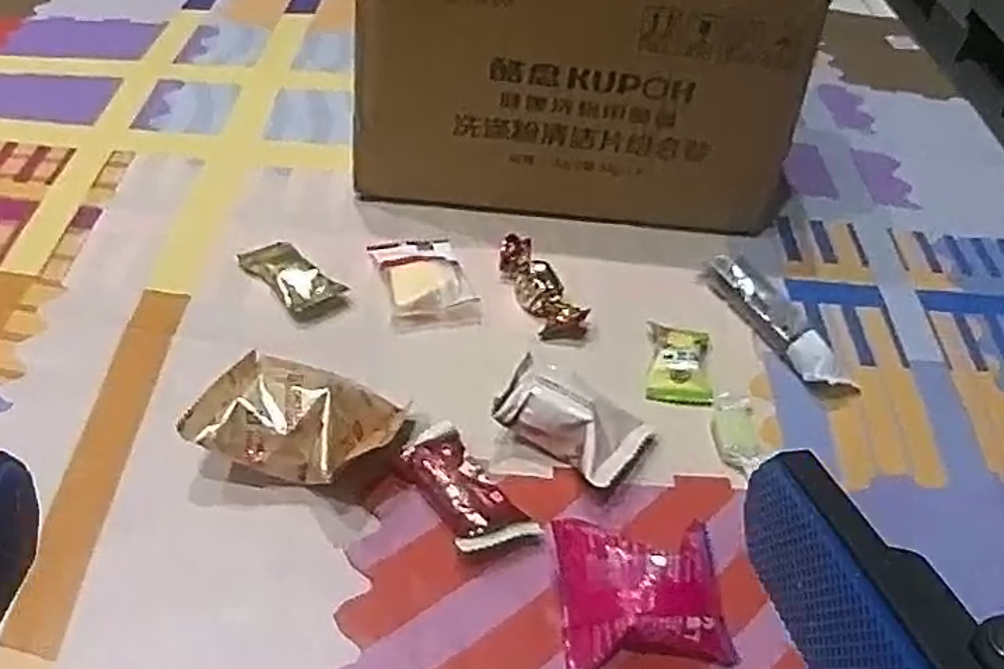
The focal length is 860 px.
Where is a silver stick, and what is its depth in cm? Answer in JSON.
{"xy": [777, 319], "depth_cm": 38.8}
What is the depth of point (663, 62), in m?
0.396
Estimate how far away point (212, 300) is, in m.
0.411
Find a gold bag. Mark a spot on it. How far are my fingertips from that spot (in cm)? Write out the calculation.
Where the fingertips would meet: pixel (388, 437), depth ≈ 13.1 cm
Gold bag: pixel (289, 417), depth ≈ 31.6 cm
Forward = object depth - fingertip depth = 31.6 - 13.1 = 18.5 cm
Right of the fingertips ≈ -3.8 cm
Down from the fingertips ≈ 4.2 cm
Distance = √(forward² + right² + down²) = √(18.5² + (-3.8)² + 4.2²) = 19.3 cm
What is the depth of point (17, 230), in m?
0.450
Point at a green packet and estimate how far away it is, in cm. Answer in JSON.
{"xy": [672, 361], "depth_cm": 37.1}
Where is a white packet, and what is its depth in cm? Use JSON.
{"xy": [567, 417], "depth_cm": 32.7}
